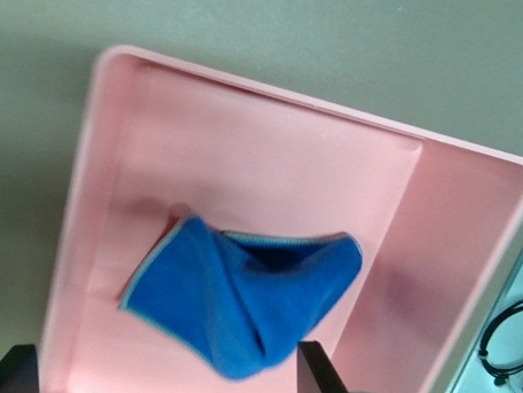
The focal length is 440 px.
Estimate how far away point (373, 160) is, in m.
0.34
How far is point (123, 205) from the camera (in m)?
0.34
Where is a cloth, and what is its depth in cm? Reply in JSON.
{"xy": [237, 295], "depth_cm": 28.2}
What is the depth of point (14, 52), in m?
0.30
